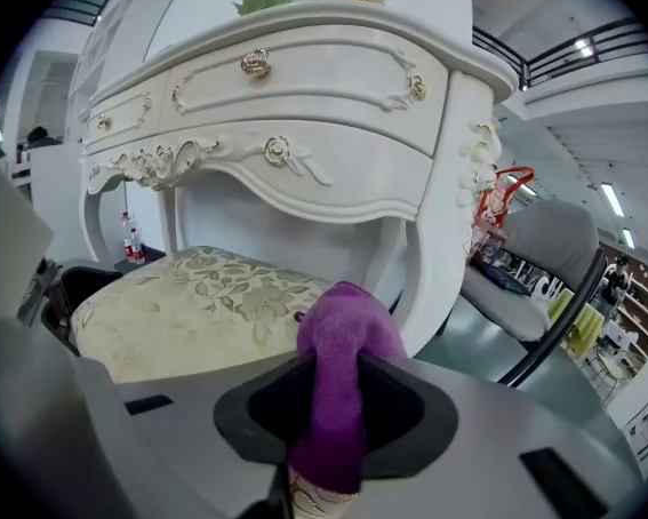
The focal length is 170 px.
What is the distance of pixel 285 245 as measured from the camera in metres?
0.698

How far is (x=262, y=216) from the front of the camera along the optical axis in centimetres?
66.3

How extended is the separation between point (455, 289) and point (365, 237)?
0.433m

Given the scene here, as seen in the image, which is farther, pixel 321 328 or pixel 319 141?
pixel 319 141

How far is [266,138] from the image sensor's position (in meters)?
0.153

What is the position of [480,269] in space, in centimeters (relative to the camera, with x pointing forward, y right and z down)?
(35.6, 41.6, 2.3)

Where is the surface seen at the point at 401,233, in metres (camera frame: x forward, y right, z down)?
(0.507, 0.244, -0.082)

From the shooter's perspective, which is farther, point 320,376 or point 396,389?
point 320,376

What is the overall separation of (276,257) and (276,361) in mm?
675

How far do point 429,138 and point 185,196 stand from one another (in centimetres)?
94.2

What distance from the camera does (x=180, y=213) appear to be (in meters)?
0.715

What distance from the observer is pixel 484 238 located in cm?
36.1

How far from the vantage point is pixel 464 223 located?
16.0 centimetres

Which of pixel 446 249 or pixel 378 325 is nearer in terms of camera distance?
pixel 378 325

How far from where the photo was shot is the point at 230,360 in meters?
0.108

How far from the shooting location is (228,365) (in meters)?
0.105

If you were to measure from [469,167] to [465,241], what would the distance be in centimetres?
8.5

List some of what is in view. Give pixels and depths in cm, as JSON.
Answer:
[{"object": "cloth", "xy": [340, 348], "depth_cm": 9.3}, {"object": "seat", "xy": [185, 296], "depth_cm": 15.3}]
